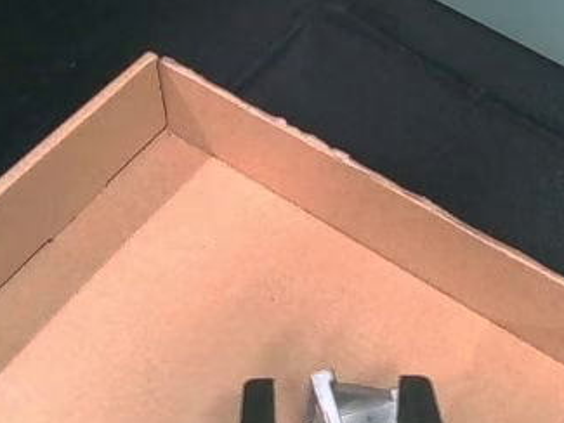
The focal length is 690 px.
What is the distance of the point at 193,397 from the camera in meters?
0.223

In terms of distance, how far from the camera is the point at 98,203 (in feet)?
0.849

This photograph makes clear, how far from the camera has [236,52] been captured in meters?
0.309

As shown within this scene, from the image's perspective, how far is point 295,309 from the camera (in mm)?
242

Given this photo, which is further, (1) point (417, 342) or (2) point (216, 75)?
(2) point (216, 75)

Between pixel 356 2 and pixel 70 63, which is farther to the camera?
pixel 356 2

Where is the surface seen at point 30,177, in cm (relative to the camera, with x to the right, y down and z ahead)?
(-8.2, -1.1, 22.2)

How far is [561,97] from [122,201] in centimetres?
19.8

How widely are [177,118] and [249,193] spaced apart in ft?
0.134

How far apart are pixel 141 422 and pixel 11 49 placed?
0.588ft

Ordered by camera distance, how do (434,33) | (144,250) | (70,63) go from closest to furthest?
(144,250) < (70,63) < (434,33)

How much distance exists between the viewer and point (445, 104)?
300mm

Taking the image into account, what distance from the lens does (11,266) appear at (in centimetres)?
23.6

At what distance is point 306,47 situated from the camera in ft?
1.025

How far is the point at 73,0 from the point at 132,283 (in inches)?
6.10

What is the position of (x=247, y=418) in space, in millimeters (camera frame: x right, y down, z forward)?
(-7, 44, 150)

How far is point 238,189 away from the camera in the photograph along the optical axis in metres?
0.267

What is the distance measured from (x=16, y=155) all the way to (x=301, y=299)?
128mm

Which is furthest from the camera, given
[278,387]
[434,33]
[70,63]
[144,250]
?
[434,33]

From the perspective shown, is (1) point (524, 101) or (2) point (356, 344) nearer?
(2) point (356, 344)

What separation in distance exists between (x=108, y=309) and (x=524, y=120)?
0.192 m

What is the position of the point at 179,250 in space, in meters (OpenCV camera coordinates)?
(-0.037, 0.014, 0.250)

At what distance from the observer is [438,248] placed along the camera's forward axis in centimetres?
23.4
